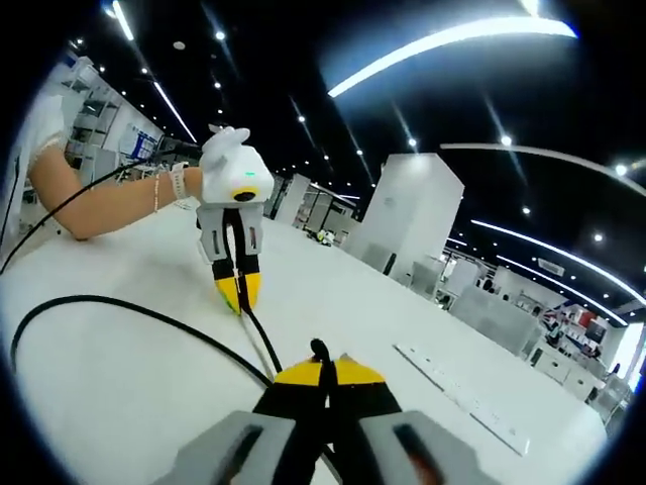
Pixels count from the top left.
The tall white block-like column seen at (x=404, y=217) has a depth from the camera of 9 ft.
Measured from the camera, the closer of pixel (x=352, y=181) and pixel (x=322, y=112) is pixel (x=322, y=112).
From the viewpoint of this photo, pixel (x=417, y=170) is 9 ft away.
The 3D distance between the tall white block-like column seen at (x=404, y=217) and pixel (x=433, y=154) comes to 4 ft.
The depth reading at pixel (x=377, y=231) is 11 ft.
